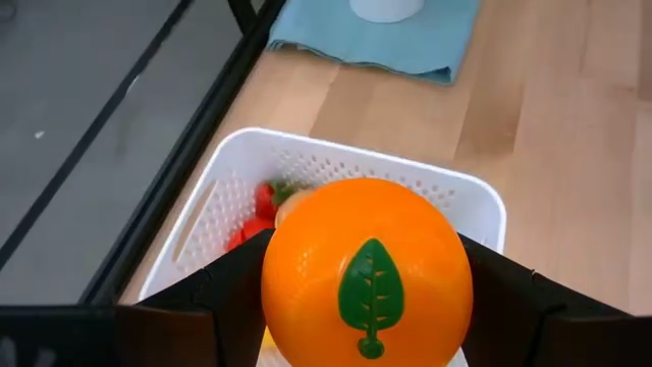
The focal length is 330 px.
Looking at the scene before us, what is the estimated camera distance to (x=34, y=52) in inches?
68.56

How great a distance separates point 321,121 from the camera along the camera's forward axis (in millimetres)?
335

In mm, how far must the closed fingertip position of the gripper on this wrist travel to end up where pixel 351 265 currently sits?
41

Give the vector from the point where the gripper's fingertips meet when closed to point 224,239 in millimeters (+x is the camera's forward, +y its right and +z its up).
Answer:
(143, -90, -21)

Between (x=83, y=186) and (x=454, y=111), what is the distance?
1.455 metres

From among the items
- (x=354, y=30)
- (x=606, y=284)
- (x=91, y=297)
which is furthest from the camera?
(x=354, y=30)

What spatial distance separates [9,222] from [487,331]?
5.973 feet

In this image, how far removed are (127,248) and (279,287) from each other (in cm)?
27.4

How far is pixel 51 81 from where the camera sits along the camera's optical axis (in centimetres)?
162.8

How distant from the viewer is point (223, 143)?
0.230m

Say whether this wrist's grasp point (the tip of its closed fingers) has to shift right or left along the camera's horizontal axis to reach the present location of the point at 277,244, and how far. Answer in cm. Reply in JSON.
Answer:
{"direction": "left", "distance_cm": 2.3}

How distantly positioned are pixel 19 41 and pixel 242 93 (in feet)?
7.420

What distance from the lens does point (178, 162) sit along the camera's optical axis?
12.53 inches

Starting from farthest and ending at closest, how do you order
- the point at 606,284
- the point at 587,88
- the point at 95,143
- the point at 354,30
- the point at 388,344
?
the point at 95,143 > the point at 354,30 > the point at 587,88 > the point at 606,284 > the point at 388,344

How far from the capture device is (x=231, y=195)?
0.822 feet

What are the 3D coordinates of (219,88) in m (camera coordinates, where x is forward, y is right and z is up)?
(0.354, -0.118, 0.106)

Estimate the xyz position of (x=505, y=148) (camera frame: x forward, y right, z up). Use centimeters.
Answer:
(29.6, 15.9, 3.5)

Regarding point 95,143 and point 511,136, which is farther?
point 95,143

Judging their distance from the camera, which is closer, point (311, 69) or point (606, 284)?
point (606, 284)

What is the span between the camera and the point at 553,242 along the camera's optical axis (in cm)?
25.7

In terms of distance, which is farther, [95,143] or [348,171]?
[95,143]

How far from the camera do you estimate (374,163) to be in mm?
224

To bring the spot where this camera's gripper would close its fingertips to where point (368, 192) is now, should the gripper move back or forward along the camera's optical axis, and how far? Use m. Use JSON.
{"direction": "back", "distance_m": 0.028}

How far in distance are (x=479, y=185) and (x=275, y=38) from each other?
0.288 metres

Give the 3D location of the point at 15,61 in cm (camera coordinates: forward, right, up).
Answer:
(172.9, -165.6, 66.1)

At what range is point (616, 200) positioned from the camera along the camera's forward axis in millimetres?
264

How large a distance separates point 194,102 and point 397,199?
1488 millimetres
